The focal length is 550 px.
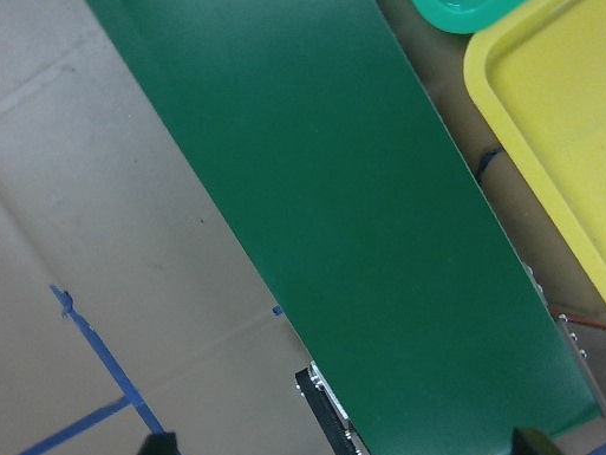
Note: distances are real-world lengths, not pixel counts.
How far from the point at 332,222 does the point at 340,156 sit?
4.2 cm

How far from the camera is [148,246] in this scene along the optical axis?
42.7 centimetres

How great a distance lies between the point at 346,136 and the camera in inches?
13.36

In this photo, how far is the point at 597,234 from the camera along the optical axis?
411mm

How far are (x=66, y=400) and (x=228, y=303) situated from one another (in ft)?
0.53

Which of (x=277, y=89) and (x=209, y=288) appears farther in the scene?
(x=209, y=288)

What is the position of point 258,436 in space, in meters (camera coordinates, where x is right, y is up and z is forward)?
(-0.037, -0.173, 0.447)

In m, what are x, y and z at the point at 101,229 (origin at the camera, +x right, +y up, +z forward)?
(-0.158, -0.002, 0.427)

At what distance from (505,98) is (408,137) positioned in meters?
0.11

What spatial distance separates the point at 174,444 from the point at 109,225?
0.31 meters

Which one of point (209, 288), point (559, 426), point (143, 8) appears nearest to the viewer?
point (143, 8)

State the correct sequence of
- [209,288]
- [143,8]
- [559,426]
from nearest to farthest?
[143,8]
[559,426]
[209,288]

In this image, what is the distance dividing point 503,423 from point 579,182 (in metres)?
0.18

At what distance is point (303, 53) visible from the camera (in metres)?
0.33

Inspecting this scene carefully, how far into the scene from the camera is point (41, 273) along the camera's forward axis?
0.43 meters

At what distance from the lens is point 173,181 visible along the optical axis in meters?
0.42

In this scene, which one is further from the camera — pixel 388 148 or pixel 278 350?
pixel 278 350

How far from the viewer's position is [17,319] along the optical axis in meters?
0.44

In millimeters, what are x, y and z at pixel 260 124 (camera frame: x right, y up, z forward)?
(-26, 64, 340)

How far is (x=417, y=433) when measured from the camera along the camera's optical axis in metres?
0.37

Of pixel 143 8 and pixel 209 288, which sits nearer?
pixel 143 8

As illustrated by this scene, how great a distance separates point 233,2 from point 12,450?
1.330ft

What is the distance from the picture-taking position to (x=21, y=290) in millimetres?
437
